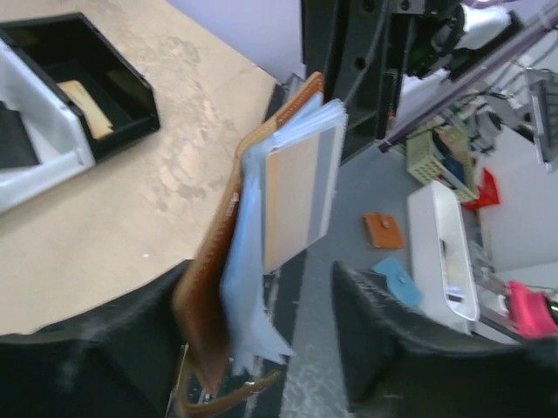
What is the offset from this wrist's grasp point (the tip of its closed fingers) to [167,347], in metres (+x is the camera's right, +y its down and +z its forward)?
(-0.030, 0.020, -0.038)

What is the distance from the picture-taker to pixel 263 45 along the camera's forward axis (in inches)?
30.77

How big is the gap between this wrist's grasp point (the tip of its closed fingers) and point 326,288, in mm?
472

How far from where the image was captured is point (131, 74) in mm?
476

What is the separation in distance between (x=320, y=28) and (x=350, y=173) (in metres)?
0.60

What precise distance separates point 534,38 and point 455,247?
0.45 m

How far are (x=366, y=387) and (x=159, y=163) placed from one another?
50.1 centimetres

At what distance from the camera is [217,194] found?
1.848ft

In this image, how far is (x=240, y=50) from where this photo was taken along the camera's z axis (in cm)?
79.9

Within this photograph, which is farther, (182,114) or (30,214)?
(182,114)

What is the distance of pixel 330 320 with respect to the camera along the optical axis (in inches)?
22.66

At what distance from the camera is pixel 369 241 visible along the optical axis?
0.72 meters

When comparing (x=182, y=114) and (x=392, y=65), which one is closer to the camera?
(x=392, y=65)

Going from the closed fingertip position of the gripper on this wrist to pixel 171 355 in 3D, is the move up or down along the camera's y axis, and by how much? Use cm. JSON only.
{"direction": "down", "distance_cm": 2.4}

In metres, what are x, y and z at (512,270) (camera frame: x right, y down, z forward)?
(1.742, 0.445, 2.553)

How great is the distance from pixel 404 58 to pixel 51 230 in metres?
0.42

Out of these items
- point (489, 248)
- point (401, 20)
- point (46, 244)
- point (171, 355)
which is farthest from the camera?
point (489, 248)

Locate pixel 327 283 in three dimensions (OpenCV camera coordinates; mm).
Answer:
(78, 128, 606)

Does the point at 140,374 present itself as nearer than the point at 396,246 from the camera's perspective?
Yes

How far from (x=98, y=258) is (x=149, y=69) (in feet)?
1.17

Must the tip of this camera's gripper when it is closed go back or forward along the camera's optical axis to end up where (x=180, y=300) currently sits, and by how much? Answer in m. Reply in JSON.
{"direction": "back", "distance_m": 0.053}

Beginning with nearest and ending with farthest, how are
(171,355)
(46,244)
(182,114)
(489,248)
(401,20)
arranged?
(171,355) < (401,20) < (46,244) < (182,114) < (489,248)

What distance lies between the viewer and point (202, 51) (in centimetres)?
69.6

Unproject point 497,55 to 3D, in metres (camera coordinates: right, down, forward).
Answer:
(0.431, -0.315, 0.674)

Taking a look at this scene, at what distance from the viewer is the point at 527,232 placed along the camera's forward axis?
258.3cm

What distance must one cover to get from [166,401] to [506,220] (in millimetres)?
3274

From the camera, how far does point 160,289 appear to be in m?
0.10
